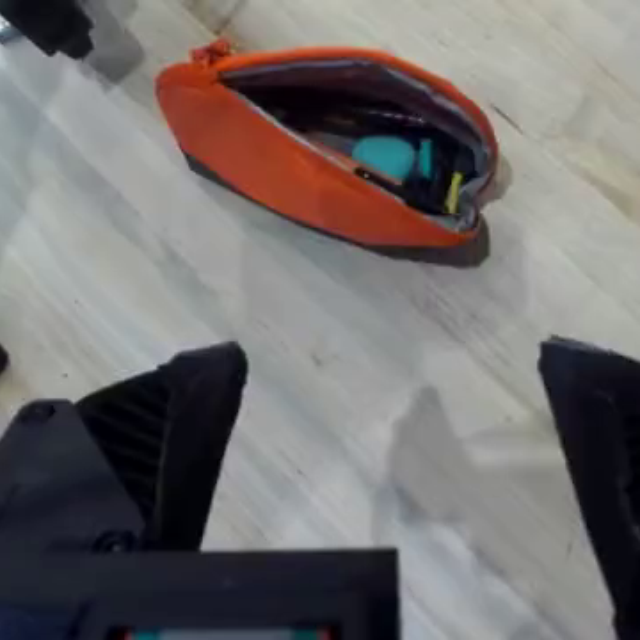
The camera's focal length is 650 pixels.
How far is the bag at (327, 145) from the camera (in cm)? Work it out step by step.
True size: about 11.3 cm
Opposite edges: (301, 224), (359, 49)
Apparent size = sqrt((359 - 301)^2 + (224 - 49)^2) = 184 px
Depth = focal length * true size / apparent size = 650 * 11.3 / 184 = 39.9 cm
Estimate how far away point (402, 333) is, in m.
0.441
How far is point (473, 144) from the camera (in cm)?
39.1
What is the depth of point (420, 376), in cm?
43.6
